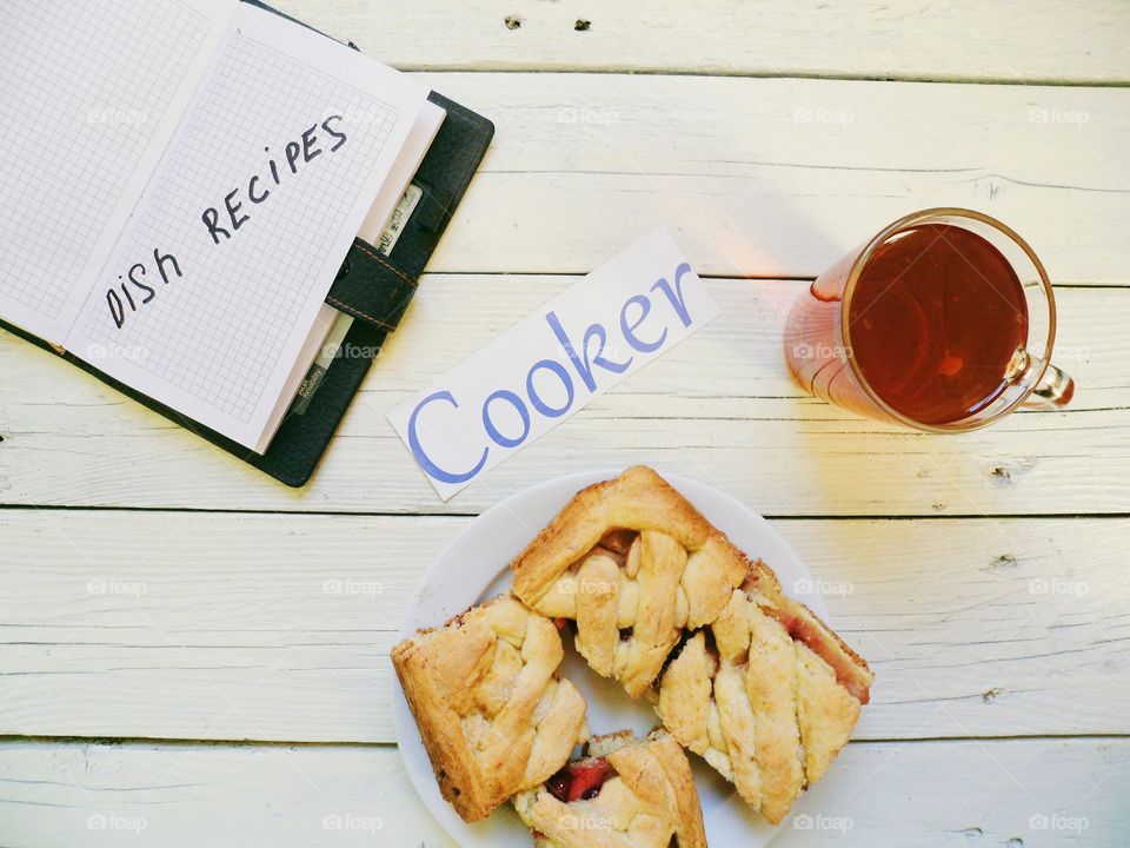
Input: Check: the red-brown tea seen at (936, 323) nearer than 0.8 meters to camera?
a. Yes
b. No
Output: a
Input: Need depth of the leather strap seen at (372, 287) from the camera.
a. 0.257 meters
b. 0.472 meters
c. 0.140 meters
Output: b
